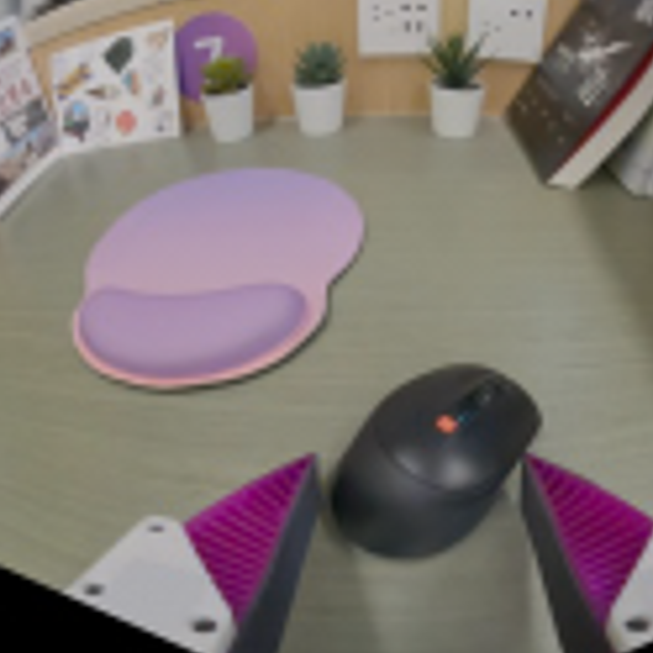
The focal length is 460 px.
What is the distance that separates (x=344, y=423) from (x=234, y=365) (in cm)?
7.0

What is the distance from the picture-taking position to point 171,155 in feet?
1.593

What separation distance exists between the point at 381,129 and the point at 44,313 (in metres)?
0.390

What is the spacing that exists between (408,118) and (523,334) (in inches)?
13.55

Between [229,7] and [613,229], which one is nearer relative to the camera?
[613,229]

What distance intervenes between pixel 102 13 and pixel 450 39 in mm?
431

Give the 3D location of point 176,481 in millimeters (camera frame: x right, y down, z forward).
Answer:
(-79, 79, 217)

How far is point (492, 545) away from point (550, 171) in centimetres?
32.7

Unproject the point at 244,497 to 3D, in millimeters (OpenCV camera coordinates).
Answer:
(-26, 52, 133)

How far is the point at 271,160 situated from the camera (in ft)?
1.450

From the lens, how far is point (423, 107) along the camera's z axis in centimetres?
49.3

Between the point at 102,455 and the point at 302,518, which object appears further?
the point at 102,455

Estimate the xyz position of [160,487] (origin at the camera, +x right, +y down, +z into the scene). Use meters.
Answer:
(-0.087, 0.082, 0.215)

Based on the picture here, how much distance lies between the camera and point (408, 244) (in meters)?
0.327

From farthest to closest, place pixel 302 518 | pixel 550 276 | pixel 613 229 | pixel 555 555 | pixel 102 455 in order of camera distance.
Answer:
pixel 613 229 → pixel 550 276 → pixel 102 455 → pixel 302 518 → pixel 555 555

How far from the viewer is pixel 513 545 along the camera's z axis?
0.574ft

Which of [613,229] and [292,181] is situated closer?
[613,229]

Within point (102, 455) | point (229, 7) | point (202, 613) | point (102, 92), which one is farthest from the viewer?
point (102, 92)

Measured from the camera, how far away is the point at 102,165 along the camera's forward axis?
0.496 metres

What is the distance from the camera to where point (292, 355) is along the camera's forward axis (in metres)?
0.266

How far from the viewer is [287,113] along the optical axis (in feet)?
1.694

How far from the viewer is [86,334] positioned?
0.273 meters

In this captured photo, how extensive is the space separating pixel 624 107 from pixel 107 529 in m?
0.469
